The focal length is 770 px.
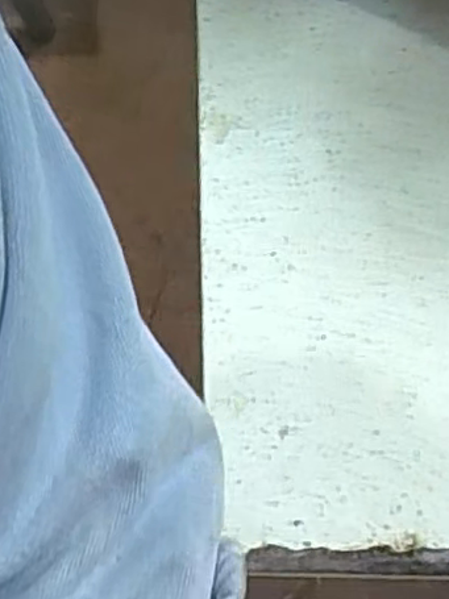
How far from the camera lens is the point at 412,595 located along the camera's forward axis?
0.41 meters

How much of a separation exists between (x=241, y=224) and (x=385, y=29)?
0.16 m

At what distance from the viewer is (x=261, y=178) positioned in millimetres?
470

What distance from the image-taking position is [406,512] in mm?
433

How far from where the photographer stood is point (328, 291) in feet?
1.49

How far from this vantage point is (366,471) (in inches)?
17.25

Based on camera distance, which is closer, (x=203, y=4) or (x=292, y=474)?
(x=292, y=474)

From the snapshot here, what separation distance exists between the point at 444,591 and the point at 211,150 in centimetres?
28.1

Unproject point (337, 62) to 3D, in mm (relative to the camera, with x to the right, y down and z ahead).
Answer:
(72, -152, 474)

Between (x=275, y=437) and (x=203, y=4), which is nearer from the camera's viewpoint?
(x=275, y=437)

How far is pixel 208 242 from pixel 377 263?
4.04 inches

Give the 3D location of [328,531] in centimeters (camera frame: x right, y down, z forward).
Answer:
(5.8, 12.7, 43.4)

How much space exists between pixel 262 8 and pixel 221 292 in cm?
18.8

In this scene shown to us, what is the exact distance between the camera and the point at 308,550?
0.43m

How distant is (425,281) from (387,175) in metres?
0.07

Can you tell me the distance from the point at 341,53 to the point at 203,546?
1.135 feet

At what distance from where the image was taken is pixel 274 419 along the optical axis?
44.7 centimetres

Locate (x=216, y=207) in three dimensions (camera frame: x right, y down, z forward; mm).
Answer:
(-4, -57, 468)

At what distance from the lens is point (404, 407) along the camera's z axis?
17.36 inches

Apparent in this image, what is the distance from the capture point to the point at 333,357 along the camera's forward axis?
450 millimetres
